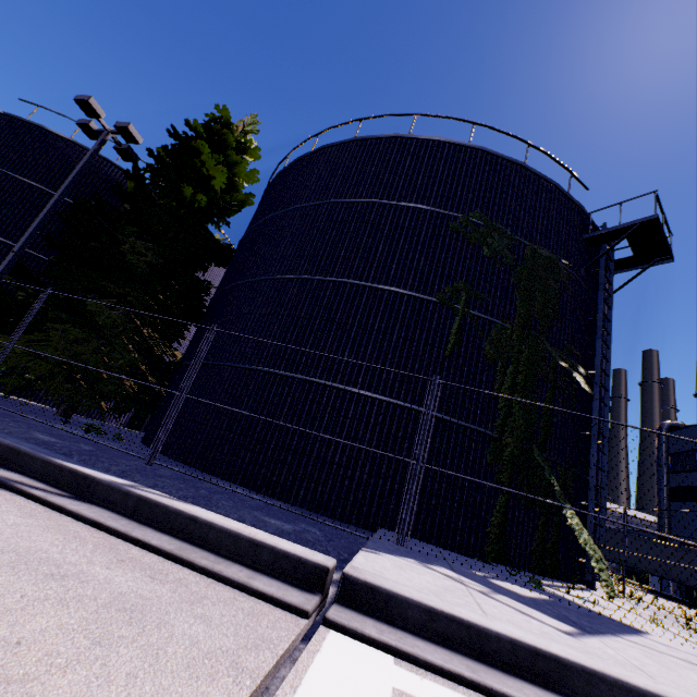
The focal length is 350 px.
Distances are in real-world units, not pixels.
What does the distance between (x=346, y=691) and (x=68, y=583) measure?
5.36 feet

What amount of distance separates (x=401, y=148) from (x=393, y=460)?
10232mm

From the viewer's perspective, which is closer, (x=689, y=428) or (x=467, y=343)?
(x=467, y=343)

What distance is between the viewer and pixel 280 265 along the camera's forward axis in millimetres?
11398

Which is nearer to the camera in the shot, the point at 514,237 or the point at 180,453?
the point at 180,453

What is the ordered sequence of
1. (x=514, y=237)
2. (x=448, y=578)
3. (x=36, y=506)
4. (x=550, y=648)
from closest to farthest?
(x=550, y=648) < (x=36, y=506) < (x=448, y=578) < (x=514, y=237)

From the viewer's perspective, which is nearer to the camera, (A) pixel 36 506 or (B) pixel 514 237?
(A) pixel 36 506

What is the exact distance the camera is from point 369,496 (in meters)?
7.90

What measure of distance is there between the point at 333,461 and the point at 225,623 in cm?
622

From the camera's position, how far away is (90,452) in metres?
6.25

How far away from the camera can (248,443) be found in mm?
8805

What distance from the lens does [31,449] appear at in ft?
12.4

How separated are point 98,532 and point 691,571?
3647 cm

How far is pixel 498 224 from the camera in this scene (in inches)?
426

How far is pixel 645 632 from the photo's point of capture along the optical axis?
193 inches

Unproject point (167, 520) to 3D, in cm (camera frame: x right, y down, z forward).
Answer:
(-169, 160, 326)

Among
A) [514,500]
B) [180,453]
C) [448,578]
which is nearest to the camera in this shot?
[448,578]

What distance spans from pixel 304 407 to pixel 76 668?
24.4 feet

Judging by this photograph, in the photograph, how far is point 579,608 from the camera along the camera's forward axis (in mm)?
5188

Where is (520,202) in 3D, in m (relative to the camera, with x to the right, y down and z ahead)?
(5.59, -4.77, 11.36)

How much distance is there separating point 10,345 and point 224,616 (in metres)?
10.1

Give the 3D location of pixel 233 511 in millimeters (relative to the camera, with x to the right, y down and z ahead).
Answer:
(-1670, 2367, 5066)

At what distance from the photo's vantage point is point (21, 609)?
63.3 inches
